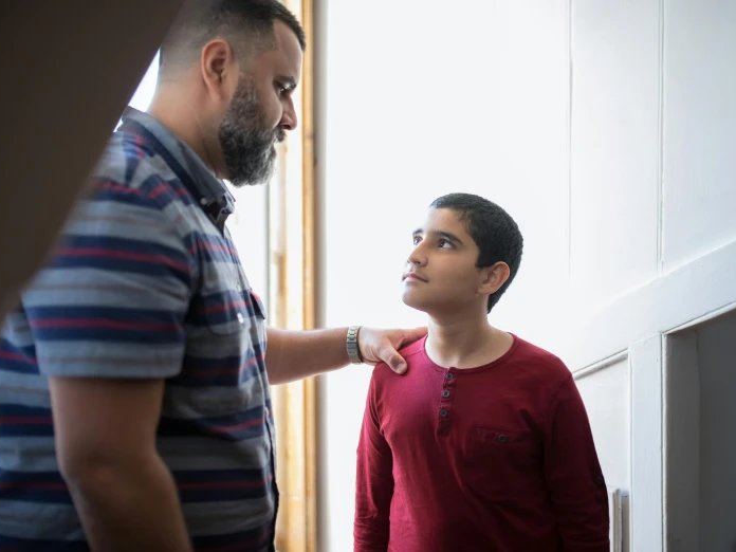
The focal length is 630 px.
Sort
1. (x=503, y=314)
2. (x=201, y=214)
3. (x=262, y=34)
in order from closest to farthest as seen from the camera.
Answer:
(x=201, y=214)
(x=262, y=34)
(x=503, y=314)

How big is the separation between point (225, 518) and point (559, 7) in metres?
1.23

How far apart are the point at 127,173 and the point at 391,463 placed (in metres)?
0.76

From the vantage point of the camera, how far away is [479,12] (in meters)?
1.54

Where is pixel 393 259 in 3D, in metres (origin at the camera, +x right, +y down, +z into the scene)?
(0.07, -0.04, 1.71)

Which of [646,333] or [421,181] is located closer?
[646,333]

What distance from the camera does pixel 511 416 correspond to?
104 centimetres

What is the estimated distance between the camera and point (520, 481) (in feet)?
3.40

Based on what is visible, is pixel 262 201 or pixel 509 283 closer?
pixel 509 283

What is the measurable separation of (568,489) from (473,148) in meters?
0.84

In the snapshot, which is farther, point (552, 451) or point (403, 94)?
point (403, 94)

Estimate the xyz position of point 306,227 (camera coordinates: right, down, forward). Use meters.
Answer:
(-0.18, -0.14, 1.86)

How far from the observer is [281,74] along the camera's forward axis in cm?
89

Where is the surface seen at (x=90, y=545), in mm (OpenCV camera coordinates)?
(-276, 268, 636)

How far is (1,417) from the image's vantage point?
676 mm

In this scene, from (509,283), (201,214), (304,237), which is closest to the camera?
(201,214)

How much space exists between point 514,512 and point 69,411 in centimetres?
74

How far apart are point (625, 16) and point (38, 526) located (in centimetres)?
131

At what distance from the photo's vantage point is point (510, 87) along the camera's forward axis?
1471 mm

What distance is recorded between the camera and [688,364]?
3.89ft

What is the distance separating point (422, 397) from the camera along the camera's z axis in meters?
1.11

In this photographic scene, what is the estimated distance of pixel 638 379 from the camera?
3.97 feet

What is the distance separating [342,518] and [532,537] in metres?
0.89
